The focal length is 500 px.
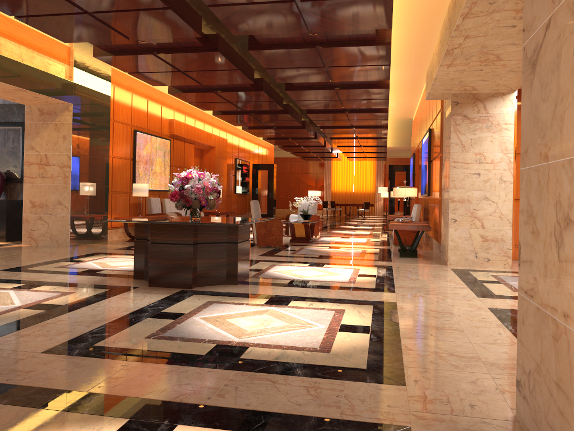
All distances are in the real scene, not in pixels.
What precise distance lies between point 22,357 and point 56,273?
3.55 metres

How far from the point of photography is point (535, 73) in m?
2.21

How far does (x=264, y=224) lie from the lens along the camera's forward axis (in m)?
9.97

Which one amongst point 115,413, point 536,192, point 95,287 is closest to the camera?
point 536,192

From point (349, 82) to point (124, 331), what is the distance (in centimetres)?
754

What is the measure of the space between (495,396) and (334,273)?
4.28 metres

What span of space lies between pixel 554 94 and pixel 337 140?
17.4 m

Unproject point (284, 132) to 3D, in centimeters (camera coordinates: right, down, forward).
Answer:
(-9, -218, 1711)

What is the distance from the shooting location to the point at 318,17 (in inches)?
243

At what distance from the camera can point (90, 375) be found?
282 cm

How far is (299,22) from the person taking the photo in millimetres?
6364

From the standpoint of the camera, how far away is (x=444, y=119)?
8.76m

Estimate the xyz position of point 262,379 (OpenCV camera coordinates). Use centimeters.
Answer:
(-14, 104, 282)

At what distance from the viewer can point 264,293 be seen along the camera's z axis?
531 cm

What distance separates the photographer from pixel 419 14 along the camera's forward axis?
8.44 meters

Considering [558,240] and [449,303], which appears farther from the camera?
[449,303]

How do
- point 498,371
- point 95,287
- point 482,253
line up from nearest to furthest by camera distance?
point 498,371 < point 95,287 < point 482,253

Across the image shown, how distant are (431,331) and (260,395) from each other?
1.84 meters

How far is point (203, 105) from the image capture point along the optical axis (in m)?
12.4

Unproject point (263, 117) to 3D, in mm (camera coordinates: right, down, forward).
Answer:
(-659, -2207, 14063)

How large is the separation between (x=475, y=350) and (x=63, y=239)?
8278 mm

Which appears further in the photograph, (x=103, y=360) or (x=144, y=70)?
(x=144, y=70)

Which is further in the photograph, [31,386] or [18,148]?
[18,148]
